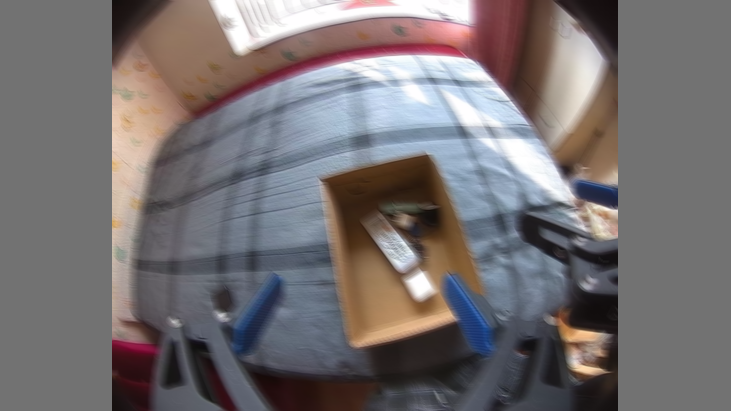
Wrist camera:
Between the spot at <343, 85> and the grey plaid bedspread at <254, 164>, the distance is 0.45 m.
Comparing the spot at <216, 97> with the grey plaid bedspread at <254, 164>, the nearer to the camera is the grey plaid bedspread at <254, 164>.
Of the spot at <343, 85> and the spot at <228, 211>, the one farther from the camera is the spot at <343, 85>.
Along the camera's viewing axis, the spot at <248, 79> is 0.94 m out.
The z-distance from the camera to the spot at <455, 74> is 0.61 m.
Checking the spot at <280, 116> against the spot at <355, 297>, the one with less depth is the spot at <355, 297>.
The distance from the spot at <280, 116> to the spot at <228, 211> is 0.40 m.
